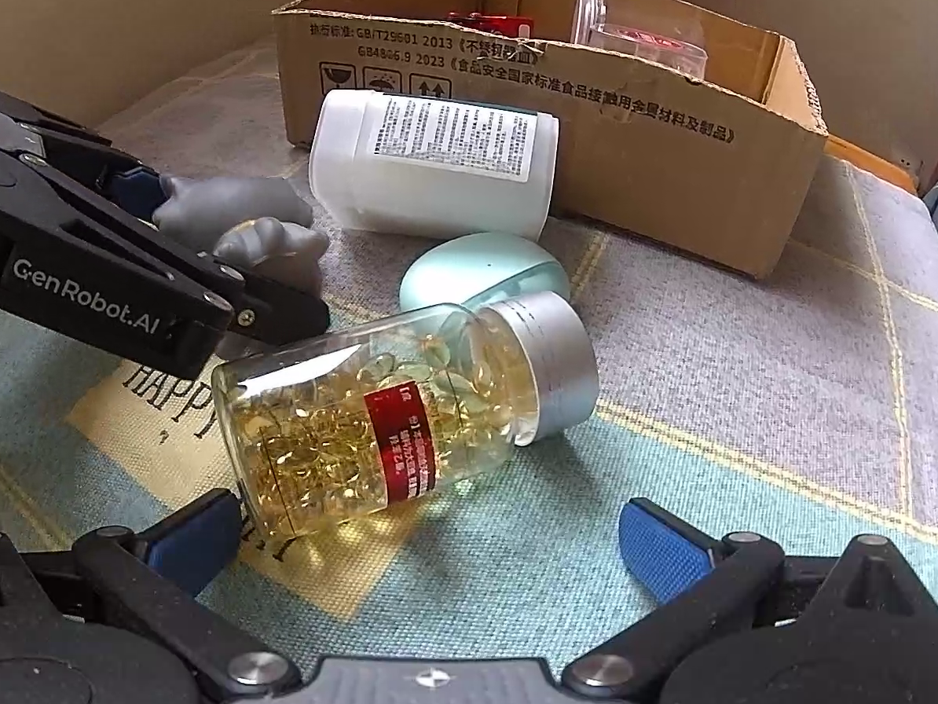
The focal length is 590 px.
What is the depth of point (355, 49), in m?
0.23
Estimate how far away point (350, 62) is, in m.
0.24
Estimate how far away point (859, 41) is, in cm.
88.0
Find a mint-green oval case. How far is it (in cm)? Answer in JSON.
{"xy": [484, 272], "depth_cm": 18.9}
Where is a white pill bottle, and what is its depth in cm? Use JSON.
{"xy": [437, 162], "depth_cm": 18.4}
